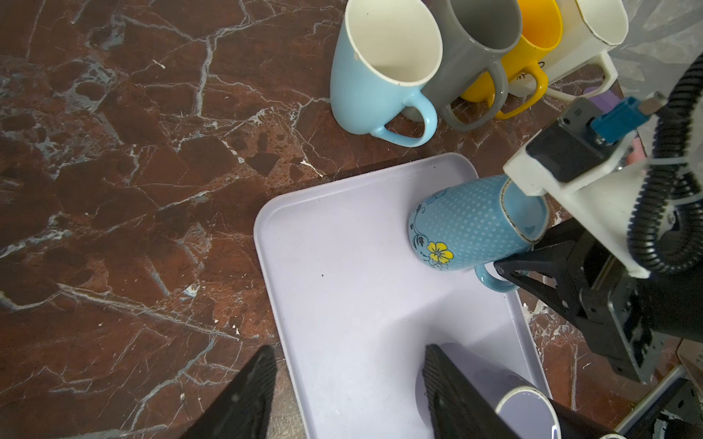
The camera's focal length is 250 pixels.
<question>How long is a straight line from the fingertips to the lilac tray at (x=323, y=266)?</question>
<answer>15.7 cm.</answer>
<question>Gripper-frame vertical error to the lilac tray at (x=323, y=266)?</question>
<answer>6.4 cm down.</answer>
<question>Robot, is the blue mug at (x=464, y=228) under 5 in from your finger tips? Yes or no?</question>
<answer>No.</answer>
